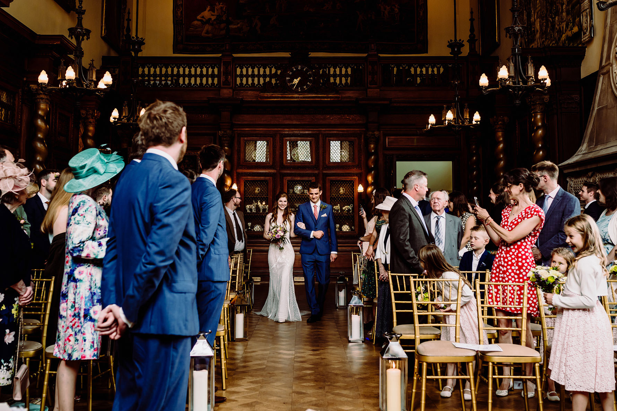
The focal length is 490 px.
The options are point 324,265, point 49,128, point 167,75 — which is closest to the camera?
point 324,265

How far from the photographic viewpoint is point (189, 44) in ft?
40.7

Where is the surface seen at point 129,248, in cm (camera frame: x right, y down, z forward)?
(-70, 17, 193)

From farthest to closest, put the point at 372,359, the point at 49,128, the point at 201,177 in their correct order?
the point at 49,128
the point at 372,359
the point at 201,177

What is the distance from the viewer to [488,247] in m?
6.27

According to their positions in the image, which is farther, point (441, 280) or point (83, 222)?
point (441, 280)

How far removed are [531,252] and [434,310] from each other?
0.92 metres

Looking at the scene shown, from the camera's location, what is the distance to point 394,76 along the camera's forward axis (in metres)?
10.8

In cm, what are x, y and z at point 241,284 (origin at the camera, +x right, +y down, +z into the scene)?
(-91, 106, 668)

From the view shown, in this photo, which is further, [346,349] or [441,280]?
[346,349]

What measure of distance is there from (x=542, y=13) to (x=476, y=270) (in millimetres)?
6295

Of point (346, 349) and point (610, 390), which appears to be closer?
point (610, 390)

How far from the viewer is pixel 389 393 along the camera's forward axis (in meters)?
2.86

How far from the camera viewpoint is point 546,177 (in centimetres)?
456

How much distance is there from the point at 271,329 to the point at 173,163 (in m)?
4.57

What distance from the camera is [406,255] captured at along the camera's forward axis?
4473 millimetres

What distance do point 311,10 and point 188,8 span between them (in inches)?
122

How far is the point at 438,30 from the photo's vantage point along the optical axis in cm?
1236

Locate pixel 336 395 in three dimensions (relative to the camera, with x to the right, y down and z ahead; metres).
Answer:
(0.21, 1.46, 3.78)

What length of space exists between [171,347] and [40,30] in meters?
8.33

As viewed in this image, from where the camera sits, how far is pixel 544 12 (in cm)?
889

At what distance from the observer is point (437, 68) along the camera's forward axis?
10.7m

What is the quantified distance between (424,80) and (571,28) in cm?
346
